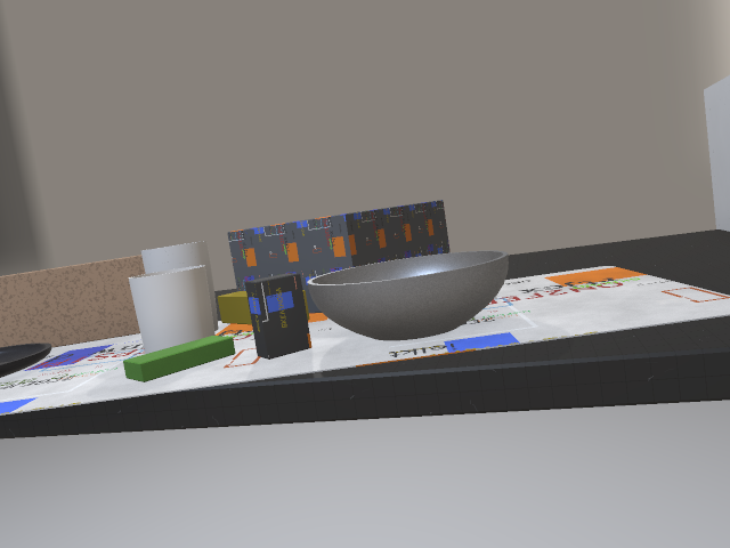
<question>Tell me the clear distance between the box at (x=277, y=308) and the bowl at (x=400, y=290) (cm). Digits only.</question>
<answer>0.5</answer>
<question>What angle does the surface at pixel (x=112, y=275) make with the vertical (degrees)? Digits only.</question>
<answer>0</answer>
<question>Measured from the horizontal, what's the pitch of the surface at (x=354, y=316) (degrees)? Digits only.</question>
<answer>54</answer>
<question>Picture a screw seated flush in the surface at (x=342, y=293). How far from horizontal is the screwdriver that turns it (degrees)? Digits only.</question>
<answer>7</answer>
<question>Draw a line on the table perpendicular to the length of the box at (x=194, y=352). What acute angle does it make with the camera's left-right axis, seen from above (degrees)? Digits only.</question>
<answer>47</answer>
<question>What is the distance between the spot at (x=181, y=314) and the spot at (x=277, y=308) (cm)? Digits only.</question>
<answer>11.3</answer>
